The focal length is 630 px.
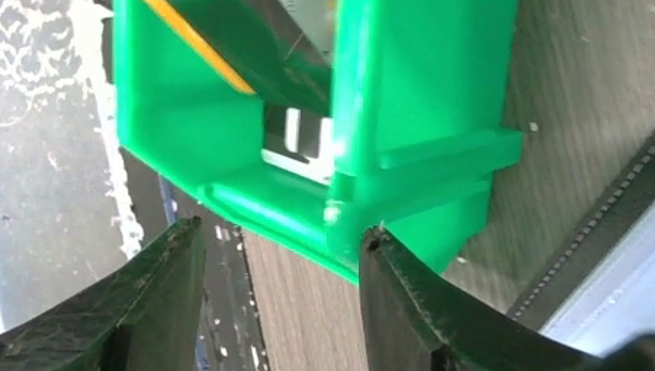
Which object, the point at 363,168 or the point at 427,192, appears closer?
the point at 363,168

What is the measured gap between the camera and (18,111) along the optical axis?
51.1 cm

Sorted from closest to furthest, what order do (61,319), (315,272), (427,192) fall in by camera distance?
(61,319) → (427,192) → (315,272)

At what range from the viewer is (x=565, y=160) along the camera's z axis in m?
0.191

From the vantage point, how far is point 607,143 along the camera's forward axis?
181mm

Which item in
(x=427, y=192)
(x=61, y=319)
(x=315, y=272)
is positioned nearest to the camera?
(x=61, y=319)

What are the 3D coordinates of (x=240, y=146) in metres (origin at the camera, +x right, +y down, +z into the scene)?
(-0.036, -0.016, 0.256)

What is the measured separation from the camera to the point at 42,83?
463 mm

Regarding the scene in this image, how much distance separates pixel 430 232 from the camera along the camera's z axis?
19.0 cm

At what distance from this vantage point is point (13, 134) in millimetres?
529

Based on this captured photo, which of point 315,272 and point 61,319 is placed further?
point 315,272

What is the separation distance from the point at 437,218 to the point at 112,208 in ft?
0.923

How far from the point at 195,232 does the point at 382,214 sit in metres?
0.045

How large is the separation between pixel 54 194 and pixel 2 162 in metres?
0.124

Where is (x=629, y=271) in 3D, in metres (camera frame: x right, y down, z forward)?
(0.081, 0.023, 0.173)

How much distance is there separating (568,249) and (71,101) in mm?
356

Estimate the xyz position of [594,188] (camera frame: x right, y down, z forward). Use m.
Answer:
(0.077, 0.001, 0.186)

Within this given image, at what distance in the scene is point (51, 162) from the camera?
47.6 centimetres

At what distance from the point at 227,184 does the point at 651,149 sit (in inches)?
5.76

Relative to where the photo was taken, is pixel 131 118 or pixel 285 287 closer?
pixel 131 118

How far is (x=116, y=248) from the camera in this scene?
414 millimetres

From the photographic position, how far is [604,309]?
0.589 ft
